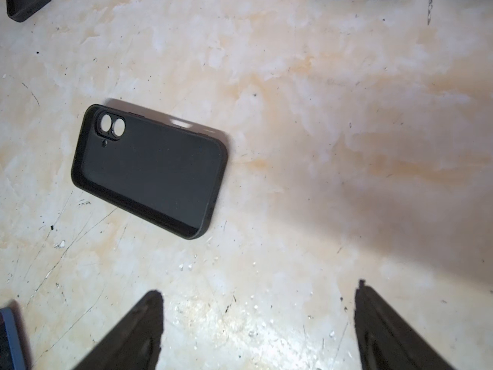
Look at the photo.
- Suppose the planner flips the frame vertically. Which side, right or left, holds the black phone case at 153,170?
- left
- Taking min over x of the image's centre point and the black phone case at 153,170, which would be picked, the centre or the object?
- the object
